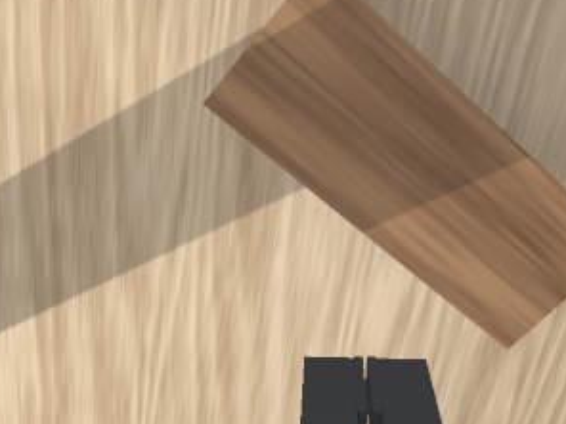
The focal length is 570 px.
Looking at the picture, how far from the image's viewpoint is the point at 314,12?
0.170 meters

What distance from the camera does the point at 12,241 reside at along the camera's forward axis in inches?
11.19

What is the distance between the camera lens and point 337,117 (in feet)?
0.596

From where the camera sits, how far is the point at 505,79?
245mm

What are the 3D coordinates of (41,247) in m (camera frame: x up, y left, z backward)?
(-0.017, 0.117, -0.285)

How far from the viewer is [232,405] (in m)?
0.316

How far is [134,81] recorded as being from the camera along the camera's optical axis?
253mm

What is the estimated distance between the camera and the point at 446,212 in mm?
192

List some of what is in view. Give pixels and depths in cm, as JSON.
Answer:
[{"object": "block", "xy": [410, 159], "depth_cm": 18.6}]

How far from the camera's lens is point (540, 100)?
0.813ft
